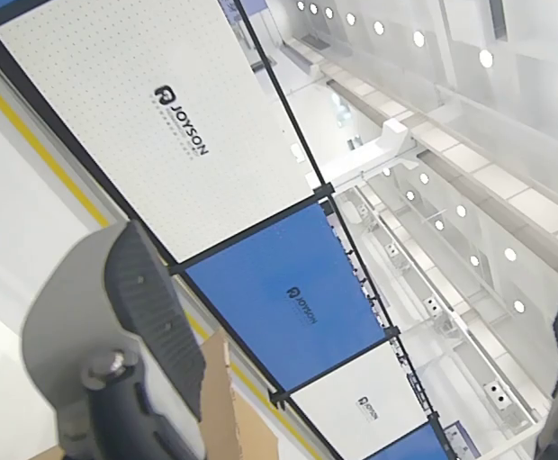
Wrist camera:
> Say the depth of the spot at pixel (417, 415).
3.989 m
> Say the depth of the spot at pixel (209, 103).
2.342 m
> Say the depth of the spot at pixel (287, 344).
3.267 m
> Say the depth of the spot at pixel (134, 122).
2.326 m
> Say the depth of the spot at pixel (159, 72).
2.232 m
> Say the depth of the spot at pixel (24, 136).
2.127 m
